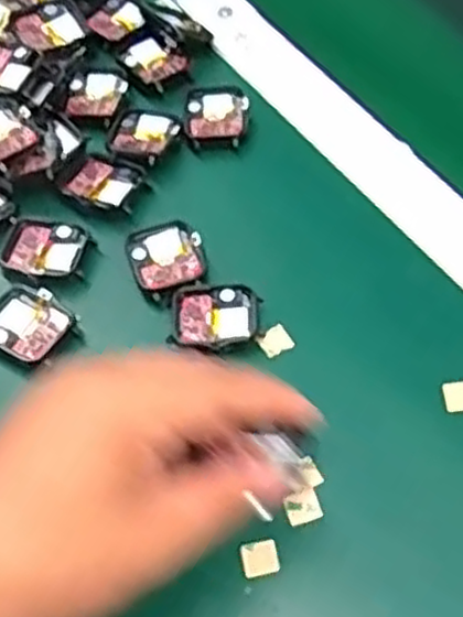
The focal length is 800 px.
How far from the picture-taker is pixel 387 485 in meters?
0.365

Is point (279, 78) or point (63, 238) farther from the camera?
point (279, 78)

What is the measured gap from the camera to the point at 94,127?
0.503 metres

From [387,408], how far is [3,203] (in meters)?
0.240

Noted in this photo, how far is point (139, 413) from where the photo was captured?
272mm

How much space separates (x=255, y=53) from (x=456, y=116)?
0.961 m

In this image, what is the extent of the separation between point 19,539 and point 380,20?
1271mm

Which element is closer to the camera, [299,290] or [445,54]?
[299,290]

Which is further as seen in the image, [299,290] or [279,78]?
[279,78]

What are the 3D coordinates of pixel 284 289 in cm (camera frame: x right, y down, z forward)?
(2.9, -0.9, 43.6)

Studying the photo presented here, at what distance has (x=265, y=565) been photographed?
13.56 inches

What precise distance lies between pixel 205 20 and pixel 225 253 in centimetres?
19.3

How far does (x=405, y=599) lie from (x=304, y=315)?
0.525 ft

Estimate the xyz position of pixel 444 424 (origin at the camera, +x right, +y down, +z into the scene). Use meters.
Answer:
(0.104, 0.057, 0.380)

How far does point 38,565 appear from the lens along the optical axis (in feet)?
0.829

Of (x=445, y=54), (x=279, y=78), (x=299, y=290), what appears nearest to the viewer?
(x=299, y=290)

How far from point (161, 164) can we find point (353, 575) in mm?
261

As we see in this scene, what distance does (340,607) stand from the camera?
0.330 m

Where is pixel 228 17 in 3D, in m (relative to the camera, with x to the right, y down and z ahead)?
(0.001, -0.184, 0.564)

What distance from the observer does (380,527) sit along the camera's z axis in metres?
0.352

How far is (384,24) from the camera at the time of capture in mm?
1371

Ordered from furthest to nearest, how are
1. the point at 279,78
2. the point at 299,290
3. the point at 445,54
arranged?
the point at 445,54, the point at 279,78, the point at 299,290

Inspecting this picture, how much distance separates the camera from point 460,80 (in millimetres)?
1382
